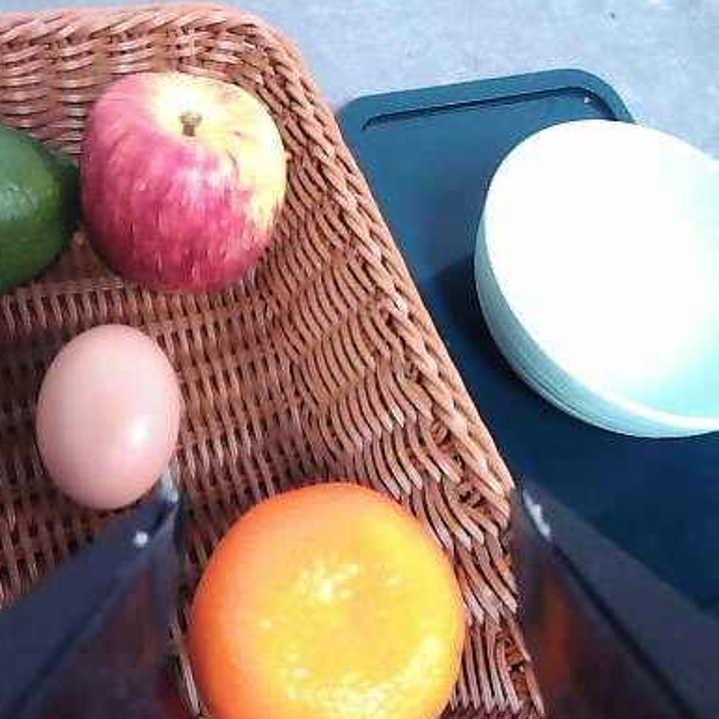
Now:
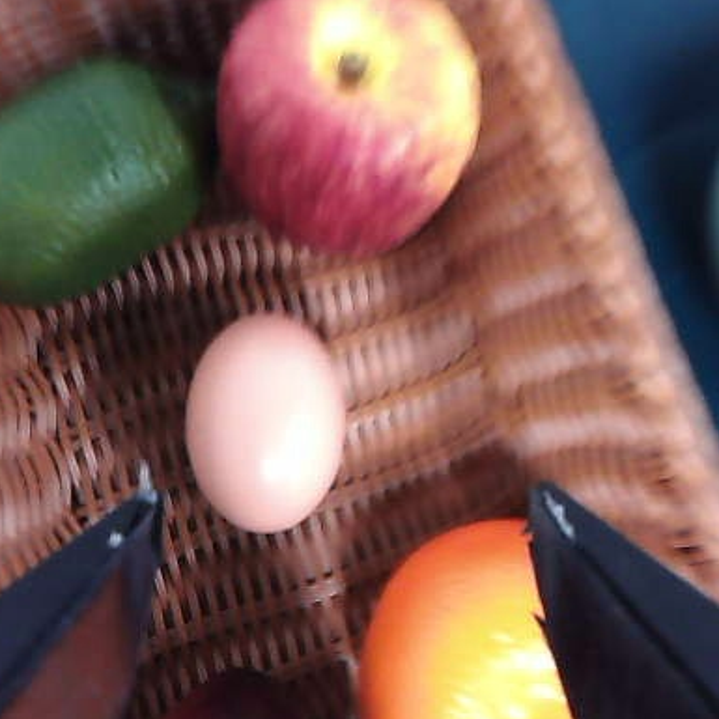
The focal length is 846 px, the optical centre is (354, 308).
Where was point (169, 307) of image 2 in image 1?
[24, 343]
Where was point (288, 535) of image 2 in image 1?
hidden
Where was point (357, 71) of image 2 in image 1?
[192, 123]
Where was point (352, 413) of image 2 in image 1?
[188, 432]
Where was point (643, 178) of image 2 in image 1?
[425, 262]
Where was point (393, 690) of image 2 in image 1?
[221, 613]
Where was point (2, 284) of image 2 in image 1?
out of view
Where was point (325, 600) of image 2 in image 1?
hidden
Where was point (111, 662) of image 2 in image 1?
on the gripper
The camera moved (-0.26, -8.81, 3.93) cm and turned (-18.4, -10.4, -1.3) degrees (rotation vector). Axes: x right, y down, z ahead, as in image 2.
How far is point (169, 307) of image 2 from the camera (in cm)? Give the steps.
Same point in image 1: (24, 343)
Lens distortion: small
With the camera's turn undone = (24, 343) rotated by (18.4, 10.4, 1.3) degrees = (185, 64)
Parallax in y = 64 - 307 = -243 px
Pixels from centre = 64 - 308 = -244 px
Depth = (focal length * move down - pixels from centre * move ahead) / parallax = (846 * (-8.81) - (-244) * 3.93) / (-243) = (-7453.26 - (-958.92)) / (-243) = -6494.34 / (-243) = 26.7 cm
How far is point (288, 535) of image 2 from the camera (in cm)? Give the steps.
Same point in image 1: hidden, so can't triangulate
Depth by eye ~ 25.8 cm
